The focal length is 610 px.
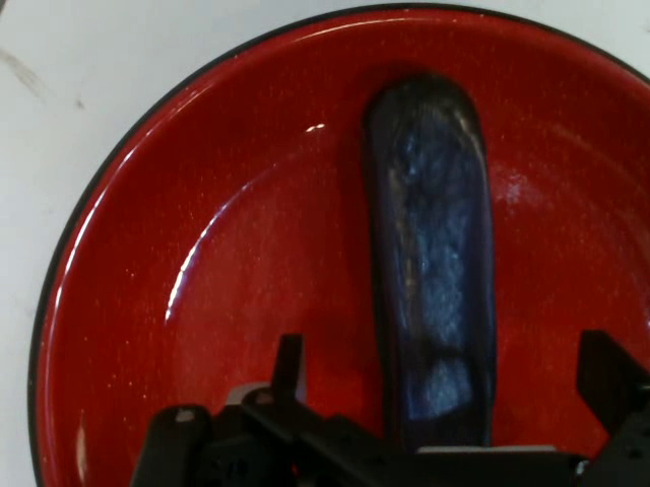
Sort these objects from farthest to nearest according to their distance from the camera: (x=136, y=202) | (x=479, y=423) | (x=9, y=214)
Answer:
(x=9, y=214) → (x=136, y=202) → (x=479, y=423)

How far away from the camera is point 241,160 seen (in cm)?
22.5

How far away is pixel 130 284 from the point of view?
0.21m

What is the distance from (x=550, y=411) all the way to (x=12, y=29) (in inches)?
9.91

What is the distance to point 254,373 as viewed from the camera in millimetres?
218

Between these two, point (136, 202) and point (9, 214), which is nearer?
point (136, 202)

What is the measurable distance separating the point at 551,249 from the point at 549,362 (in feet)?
0.14

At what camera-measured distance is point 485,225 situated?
0.19 metres

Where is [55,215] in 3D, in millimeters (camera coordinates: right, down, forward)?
(-101, -10, 232)

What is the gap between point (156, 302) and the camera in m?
0.22

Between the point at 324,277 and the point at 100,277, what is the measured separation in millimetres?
77

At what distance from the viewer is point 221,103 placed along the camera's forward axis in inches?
8.30

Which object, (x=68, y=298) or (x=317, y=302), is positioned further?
(x=317, y=302)

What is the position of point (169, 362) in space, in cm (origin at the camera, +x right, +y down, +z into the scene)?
(-5.5, 4.3, 21.8)

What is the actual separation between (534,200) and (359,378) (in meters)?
0.09

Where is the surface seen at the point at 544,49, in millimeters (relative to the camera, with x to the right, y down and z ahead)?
(74, -65, 209)

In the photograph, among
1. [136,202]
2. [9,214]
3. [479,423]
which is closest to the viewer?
[479,423]

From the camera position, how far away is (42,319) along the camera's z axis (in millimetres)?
191

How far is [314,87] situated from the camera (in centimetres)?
22.1

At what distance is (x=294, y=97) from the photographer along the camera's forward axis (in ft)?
0.72

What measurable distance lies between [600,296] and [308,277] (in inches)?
4.17

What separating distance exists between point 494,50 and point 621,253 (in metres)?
0.09

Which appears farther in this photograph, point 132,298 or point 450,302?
point 132,298
